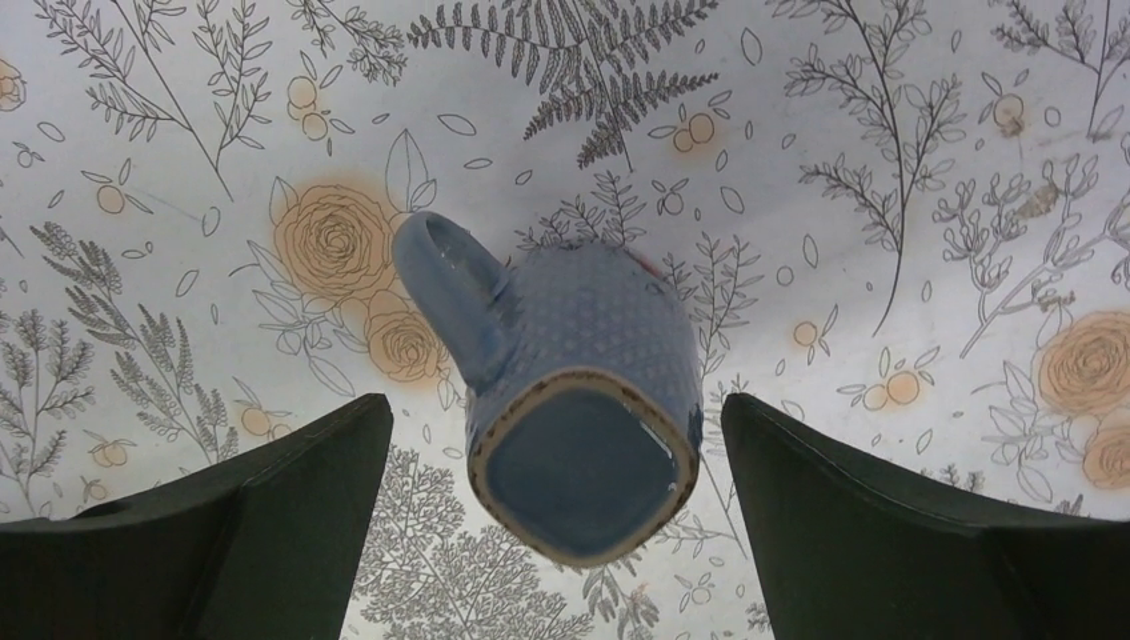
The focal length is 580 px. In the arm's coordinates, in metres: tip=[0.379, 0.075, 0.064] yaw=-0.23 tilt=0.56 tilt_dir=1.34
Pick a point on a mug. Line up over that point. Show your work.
Mug: at (563, 330)
Going straight down, the gripper lands at: (559, 398)
Offset right in the image ≈ 0.001 m
Offset up in the image ≈ 0.025 m
Image right, in the arm's axes = (cos(yaw), sin(yaw)) = (cos(-0.23), sin(-0.23)) = (0.974, -0.228)
Image up, in the arm's axes = (-sin(yaw), cos(yaw)) = (0.228, 0.974)
Move = offset right · image right + offset up · image up = 0.001 · (0.974, -0.228) + 0.025 · (0.228, 0.974) = (0.007, 0.024) m
New position = tip + move = (0.379, 0.075) + (0.007, 0.024) = (0.386, 0.099) m
Length of the move = √(0.007² + 0.024²) = 0.025 m
Already lined up (within 0.02 m)? 0.025 ≥ 0.02, so no
